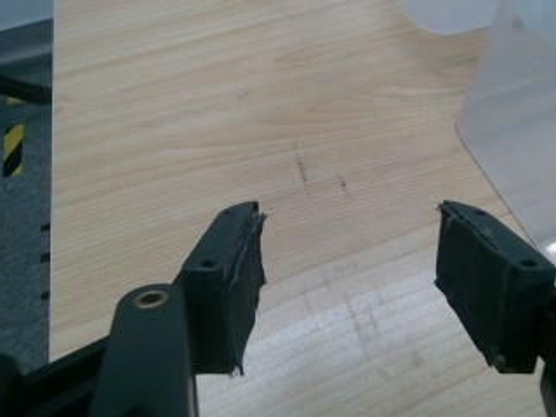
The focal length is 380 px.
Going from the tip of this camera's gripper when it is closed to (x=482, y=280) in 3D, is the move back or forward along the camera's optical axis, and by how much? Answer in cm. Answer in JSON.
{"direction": "back", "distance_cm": 3.4}

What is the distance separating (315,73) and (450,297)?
211 millimetres

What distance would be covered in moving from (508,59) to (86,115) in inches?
10.28

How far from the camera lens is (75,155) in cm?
25.4

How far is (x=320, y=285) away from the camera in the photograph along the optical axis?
7.55 inches

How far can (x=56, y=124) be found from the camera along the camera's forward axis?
27.0 cm

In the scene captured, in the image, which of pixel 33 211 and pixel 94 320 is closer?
pixel 94 320

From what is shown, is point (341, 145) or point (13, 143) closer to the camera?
point (341, 145)

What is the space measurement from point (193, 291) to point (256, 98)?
20.8 centimetres

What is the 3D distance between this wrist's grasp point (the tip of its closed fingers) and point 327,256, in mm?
90

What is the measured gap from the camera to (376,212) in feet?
0.681

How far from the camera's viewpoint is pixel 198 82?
0.274 m

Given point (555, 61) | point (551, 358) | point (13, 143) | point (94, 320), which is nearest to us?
point (551, 358)

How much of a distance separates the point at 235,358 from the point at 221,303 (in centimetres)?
1.4

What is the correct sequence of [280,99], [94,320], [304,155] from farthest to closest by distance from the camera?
1. [280,99]
2. [304,155]
3. [94,320]

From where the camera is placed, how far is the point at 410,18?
0.276 meters

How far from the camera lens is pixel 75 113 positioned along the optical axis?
0.272m

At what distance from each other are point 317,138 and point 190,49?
13.2 cm

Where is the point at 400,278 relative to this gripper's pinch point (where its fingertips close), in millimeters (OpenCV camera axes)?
(42, 30, 77)

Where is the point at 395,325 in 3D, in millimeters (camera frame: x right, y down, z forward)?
(57, 57, 177)

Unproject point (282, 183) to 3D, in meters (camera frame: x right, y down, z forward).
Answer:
(0.003, -0.015, 0.225)

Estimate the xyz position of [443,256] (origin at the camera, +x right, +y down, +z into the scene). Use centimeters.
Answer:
(4.4, 1.3, 9.7)

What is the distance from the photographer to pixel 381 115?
0.790ft

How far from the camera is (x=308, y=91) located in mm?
258

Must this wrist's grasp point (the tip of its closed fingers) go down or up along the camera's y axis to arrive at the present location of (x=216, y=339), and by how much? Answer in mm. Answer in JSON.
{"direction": "down", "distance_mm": 20}

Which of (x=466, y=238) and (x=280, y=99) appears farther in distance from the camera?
(x=280, y=99)
